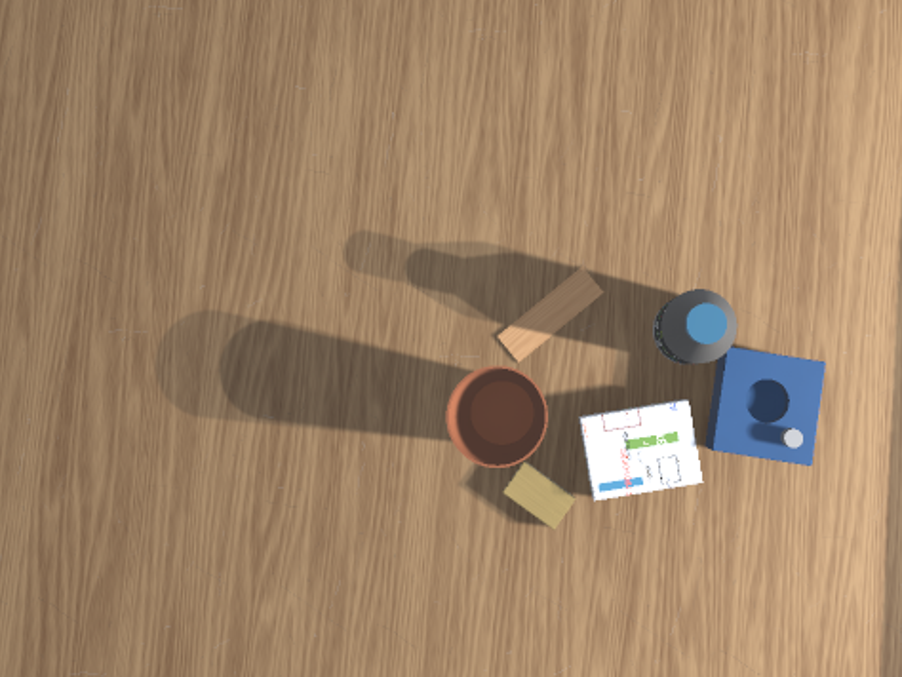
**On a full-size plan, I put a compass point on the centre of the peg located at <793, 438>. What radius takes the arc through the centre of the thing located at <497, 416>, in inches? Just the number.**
9.1

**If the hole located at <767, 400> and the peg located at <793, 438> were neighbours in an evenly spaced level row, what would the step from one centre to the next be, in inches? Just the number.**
1.3

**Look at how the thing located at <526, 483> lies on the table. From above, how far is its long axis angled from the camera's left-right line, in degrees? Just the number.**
36

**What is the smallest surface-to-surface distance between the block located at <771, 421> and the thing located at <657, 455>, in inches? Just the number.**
0.4

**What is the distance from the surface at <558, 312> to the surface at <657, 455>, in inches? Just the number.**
5.7

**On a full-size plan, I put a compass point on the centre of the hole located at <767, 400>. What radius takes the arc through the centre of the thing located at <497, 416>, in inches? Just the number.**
8.4

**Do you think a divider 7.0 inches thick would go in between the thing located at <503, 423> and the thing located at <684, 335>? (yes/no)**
no

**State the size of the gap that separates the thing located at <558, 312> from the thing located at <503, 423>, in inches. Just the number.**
0.6

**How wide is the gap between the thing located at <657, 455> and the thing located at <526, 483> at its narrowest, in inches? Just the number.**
0.5

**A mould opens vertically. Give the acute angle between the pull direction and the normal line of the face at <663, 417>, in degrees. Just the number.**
0

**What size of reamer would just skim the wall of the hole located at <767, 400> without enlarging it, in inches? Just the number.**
1.4

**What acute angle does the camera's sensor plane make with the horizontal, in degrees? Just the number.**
5

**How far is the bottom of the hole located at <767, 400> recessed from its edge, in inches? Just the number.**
0.7

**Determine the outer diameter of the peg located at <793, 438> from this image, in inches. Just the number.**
0.6

